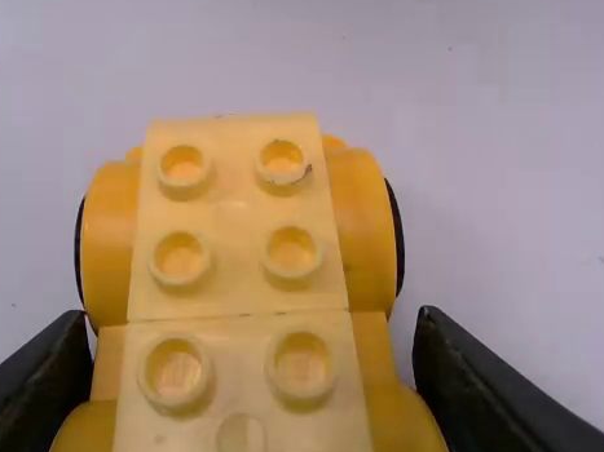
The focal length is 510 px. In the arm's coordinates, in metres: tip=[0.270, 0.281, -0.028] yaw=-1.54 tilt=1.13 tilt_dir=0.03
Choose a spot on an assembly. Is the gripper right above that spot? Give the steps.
Assembly: pixel (239, 264)
Spot straight below the gripper: (254, 339)
Offset right in the image ≈ -0.002 m
Offset up in the image ≈ 0.001 m
Image right, in the arm's axes = (cos(yaw), sin(yaw)) = (cos(-1.54), sin(-1.54)) = (0.031, -1.000)
Image up, in the arm's axes = (-sin(yaw), cos(yaw)) = (1.000, 0.031)
Move = offset right · image right + offset up · image up = -0.002 · (0.031, -1.000) + 0.001 · (1.000, 0.031) = (0.001, 0.002) m
Target = tip + move = (0.270, 0.281) + (0.001, 0.002) = (0.271, 0.283) m
Distance to move = √(0.001² + 0.002²) = 0.002 m
Lined up (within 0.02 m)? 0.002 < 0.02, so yes
